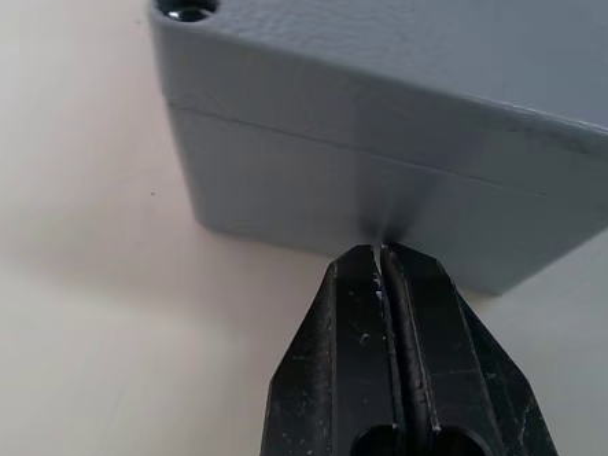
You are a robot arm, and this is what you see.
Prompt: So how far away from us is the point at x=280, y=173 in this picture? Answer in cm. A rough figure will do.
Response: 8

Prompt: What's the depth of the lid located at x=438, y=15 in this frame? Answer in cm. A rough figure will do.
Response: 6

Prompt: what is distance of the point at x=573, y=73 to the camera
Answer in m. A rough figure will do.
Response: 0.07

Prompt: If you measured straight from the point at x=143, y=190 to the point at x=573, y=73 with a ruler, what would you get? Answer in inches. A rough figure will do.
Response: 3

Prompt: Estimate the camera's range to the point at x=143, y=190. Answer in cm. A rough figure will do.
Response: 11

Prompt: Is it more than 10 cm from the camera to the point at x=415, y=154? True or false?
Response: false

